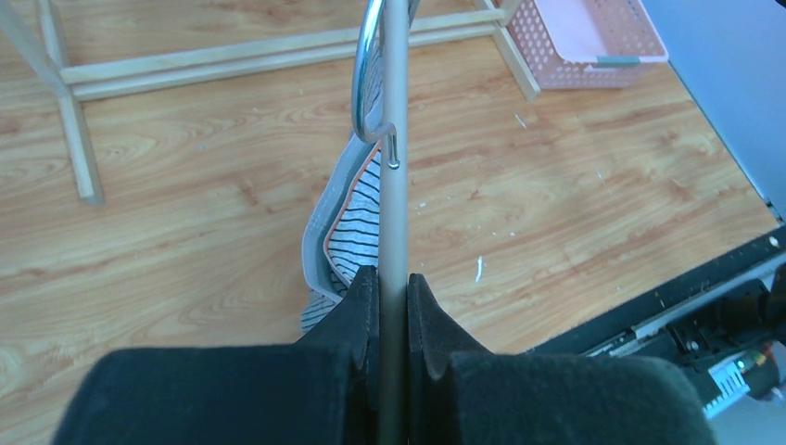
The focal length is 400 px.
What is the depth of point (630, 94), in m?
0.69
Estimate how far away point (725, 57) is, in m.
0.73
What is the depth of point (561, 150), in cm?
60.0
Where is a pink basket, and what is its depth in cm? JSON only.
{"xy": [588, 41], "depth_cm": 70.2}
